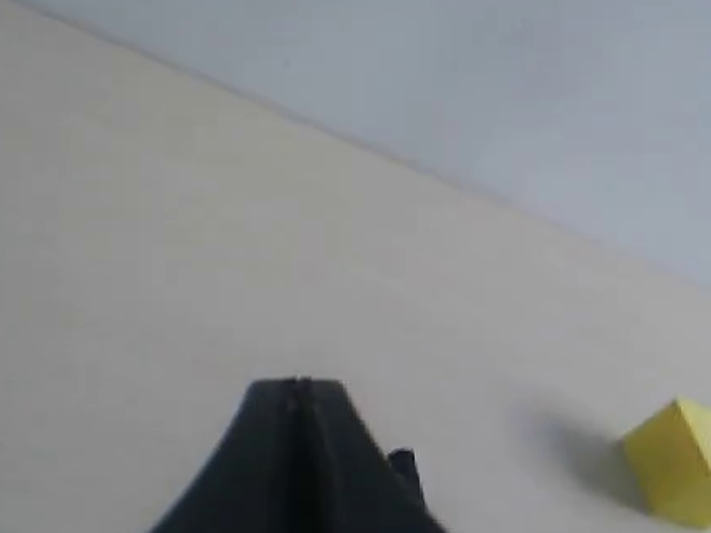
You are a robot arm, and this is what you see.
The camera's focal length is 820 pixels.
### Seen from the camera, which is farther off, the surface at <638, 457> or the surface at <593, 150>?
surface at <593, 150>

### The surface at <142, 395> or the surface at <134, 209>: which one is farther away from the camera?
surface at <134, 209>

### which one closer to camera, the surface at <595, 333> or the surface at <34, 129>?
surface at <34, 129>

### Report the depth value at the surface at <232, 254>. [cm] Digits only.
54.3

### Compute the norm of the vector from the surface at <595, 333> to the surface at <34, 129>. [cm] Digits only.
48.5

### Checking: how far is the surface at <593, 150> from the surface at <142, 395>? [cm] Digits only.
51.4

